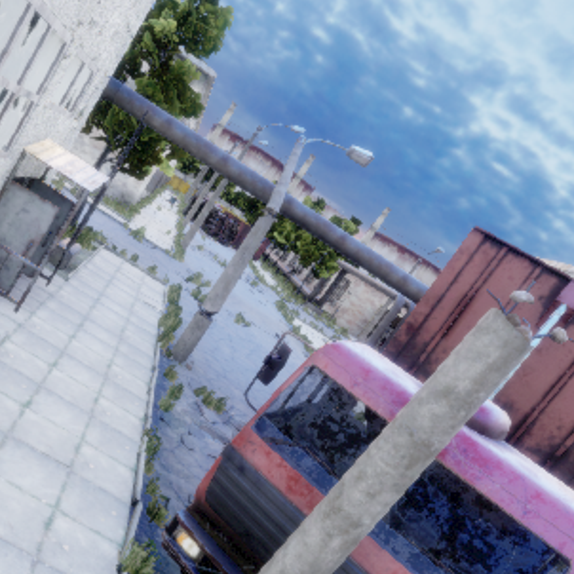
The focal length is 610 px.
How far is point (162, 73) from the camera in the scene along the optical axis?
72.7 ft

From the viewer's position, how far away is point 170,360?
15.8m

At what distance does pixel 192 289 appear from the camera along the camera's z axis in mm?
26911

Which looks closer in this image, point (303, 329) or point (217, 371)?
point (217, 371)

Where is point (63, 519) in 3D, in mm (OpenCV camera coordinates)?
(-2742, 2867, 6962)

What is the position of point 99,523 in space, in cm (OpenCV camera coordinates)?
(-242, 306, 739)

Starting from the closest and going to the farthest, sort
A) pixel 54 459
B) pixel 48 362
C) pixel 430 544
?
pixel 430 544, pixel 54 459, pixel 48 362

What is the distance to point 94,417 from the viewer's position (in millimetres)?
9938

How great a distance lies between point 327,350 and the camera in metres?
6.45

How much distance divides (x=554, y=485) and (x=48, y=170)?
12446mm

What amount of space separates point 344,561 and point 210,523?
1441 mm

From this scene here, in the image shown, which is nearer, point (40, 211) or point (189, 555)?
point (189, 555)

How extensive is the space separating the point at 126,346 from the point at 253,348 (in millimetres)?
10308

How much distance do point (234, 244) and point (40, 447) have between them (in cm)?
6421

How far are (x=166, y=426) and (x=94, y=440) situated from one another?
251cm

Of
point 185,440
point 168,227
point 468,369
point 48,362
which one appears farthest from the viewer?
point 168,227

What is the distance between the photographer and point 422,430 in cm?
472

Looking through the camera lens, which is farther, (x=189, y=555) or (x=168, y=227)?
(x=168, y=227)

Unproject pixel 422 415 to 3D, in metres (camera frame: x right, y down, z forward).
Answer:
(0.95, 0.96, 4.74)

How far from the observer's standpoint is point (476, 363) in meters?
4.65

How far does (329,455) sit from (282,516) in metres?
1.59

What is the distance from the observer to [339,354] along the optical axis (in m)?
6.41

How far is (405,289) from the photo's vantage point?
61.9ft
